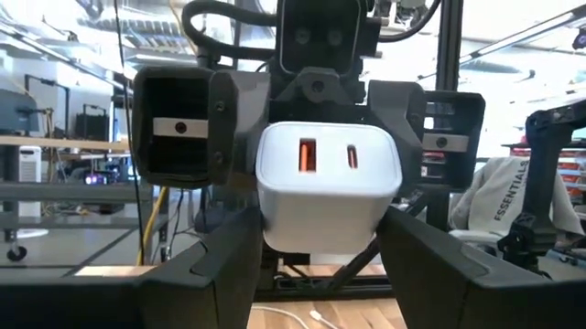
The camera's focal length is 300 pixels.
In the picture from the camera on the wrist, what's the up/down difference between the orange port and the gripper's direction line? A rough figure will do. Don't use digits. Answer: Up three centimetres.
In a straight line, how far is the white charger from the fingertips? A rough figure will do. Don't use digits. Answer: Three centimetres.
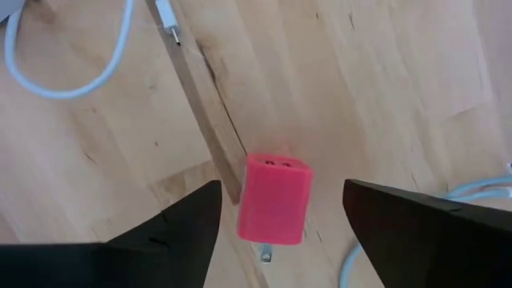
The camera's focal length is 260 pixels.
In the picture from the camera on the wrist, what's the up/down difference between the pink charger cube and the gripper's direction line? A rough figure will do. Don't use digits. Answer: Down one centimetre.
